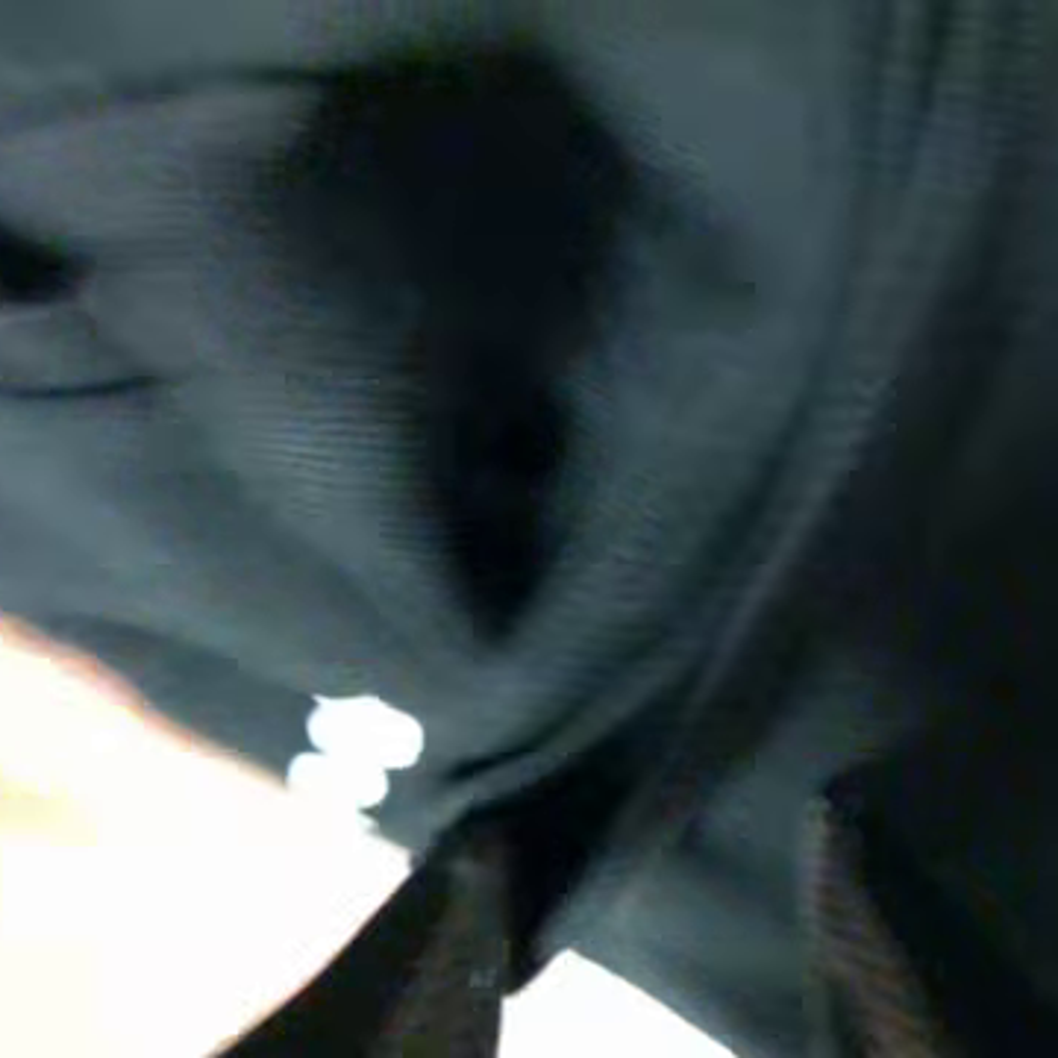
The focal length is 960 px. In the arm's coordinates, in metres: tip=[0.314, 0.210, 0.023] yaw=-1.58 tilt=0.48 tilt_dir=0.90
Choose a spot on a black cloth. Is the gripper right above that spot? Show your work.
Black cloth: pixel (880, 407)
Going straight down, the gripper lands at: (722, 790)
Error right in the picture ~ 0.019 m
Error up in the picture ~ 0.046 m
Picture right, in the arm's axes = (cos(yaw), sin(yaw)) = (cos(-1.58), sin(-1.58)) = (-0.009, -1.000)
Picture up, in the arm's axes = (-sin(yaw), cos(yaw)) = (1.000, -0.009)
Move = error right * picture right + error up * picture up = 0.019 * (-0.009, -1.000) + 0.046 * (1.000, -0.009) = (0.046, -0.019) m
New position = tip + move = (0.314, 0.210) + (0.046, -0.019) = (0.360, 0.191) m
Length of the move = sqrt(0.046**2 + (-0.019)**2) = 0.050 m
Lined up (within 0.02 m)? 0.050 >= 0.02, so no
